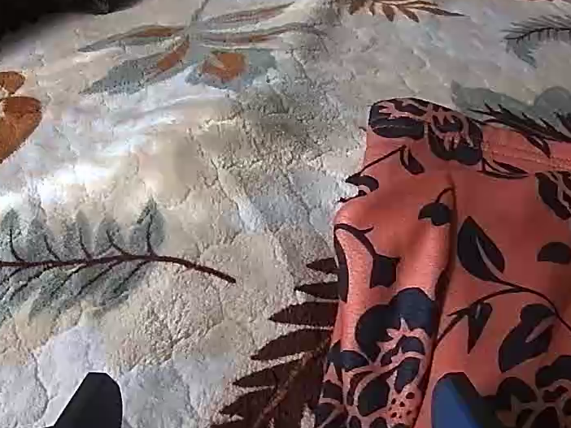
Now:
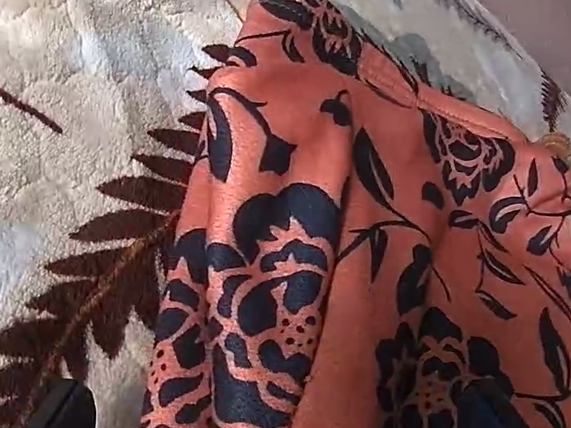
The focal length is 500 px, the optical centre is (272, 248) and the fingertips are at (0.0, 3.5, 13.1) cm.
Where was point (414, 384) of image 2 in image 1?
[559, 425]
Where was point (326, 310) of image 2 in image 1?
[426, 385]
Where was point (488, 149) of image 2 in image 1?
out of view
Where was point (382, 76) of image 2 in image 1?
[508, 151]
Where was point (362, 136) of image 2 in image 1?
[468, 224]
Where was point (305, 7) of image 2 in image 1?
[413, 119]
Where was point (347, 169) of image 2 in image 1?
[445, 262]
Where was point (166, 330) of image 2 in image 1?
[319, 420]
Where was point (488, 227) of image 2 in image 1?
out of view
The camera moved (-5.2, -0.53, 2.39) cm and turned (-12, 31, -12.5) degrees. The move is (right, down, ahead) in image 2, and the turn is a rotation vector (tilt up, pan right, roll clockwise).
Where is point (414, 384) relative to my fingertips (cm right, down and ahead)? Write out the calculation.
In image 1: (559, 425)
Lens distortion: too large to triangulate
Depth by eye ≈ 14.0 cm
Right of the camera ≈ 4.2 cm
Down from the camera ≈ 4.0 cm
Offset = (right, down, depth) - fingertips = (4.2, 4.0, 14.0) - (0.0, 3.5, 13.1) = (4.2, 0.5, 0.9) cm
Between the fingers? maybe
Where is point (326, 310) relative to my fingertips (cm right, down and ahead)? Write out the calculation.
In image 1: (426, 385)
Lens distortion: large, but it mostly cancels out here
Without the rotation = (426, 385) rotated by (12, -31, 12.5) degrees = (128, 274)
Disparity in x = 128 - 326 = -198 px
Pixels from centre = 128 - 272 = -144 px
Depth = (focal length · move right - pixels from centre · move ahead) / disparity = (500 · (-5.2) - (-144) · 2.39) / (-198) = (-2600 - (-344.16)) / (-198) = -2255.84 / (-198) = 11.4 cm
Right of the camera = (x - centre x) · depth / focal length = (326 - 272) · 11.4 / 500 = 1.2 cm
Down from the camera = (y - centre y) · depth / focal length = (310 - 248) · 11.4 / 500 = 1.4 cm
Offset = (right, down, depth) - fingertips = (1.2, 1.4, 11.4) - (0.0, 3.5, 13.1) = (1.2, -2.1, -1.7) cm
Between the fingers? no
